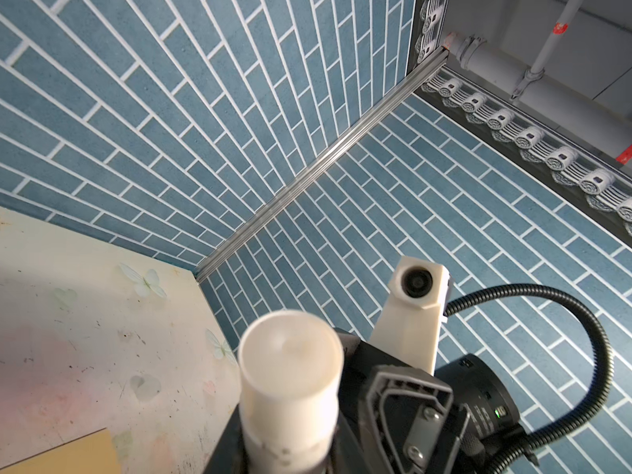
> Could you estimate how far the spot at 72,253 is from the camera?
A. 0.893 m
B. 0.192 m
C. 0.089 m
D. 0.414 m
D
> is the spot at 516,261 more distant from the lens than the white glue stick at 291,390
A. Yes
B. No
A
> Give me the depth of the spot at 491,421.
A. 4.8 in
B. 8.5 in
B
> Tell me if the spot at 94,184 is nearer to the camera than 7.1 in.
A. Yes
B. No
B
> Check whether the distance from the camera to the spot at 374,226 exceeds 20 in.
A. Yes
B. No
A
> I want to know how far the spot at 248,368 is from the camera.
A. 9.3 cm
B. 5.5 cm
B
